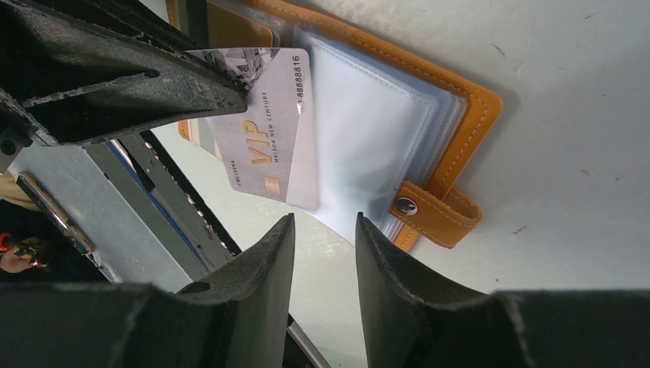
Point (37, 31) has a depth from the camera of 11.2 cm.
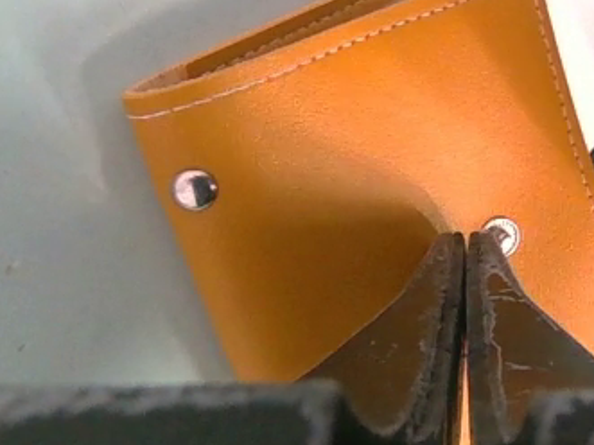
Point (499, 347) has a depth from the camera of 8.6 cm.
